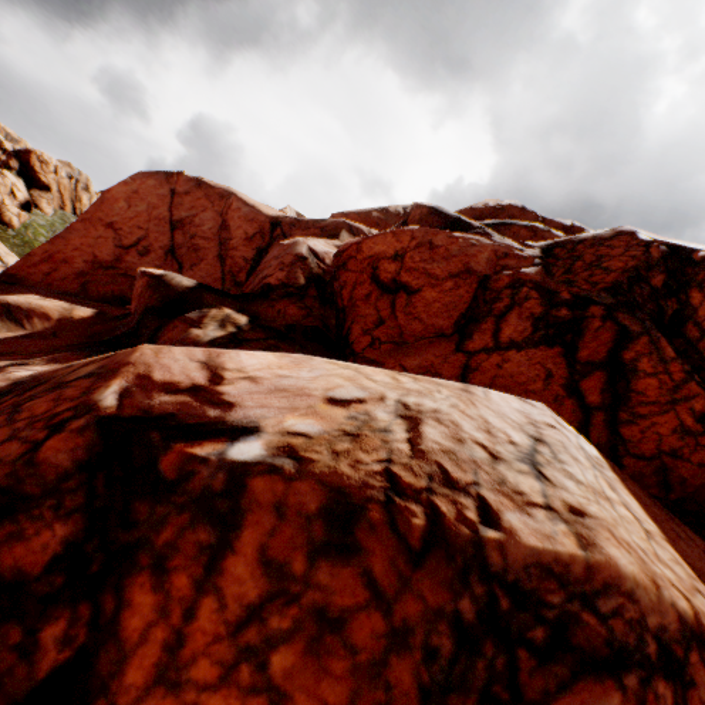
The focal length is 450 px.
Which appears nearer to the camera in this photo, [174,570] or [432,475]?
[174,570]

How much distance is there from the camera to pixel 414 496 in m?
4.28

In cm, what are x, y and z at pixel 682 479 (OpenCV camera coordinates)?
(856, 330, 1149)

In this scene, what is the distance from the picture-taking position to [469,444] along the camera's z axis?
559 centimetres

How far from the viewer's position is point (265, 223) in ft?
86.2

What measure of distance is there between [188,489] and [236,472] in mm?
513

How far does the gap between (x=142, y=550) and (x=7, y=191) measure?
191 ft

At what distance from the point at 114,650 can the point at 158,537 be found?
983 mm

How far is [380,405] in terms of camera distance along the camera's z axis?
6077 millimetres

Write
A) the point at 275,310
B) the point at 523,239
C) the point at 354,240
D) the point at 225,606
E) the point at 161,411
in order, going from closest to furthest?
1. the point at 225,606
2. the point at 161,411
3. the point at 354,240
4. the point at 275,310
5. the point at 523,239

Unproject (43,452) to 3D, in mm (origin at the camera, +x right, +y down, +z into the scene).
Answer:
(-3082, 1007, 4584)

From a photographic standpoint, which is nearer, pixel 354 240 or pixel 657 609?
pixel 657 609

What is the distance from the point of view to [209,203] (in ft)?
95.6

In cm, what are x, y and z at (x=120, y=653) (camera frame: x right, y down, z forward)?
(-205, 267, 400)

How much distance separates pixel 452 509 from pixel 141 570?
2.98 metres

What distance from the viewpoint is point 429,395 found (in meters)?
6.68

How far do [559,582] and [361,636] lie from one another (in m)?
2.02

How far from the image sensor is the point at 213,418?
16.8 ft

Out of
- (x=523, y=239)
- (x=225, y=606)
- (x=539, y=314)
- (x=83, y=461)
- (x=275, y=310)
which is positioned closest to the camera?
(x=225, y=606)

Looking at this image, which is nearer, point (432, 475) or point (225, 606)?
point (225, 606)

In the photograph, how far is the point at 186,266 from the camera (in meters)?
27.3

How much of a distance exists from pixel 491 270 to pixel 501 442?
9921 millimetres

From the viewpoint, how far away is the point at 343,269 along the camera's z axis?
52.1 feet
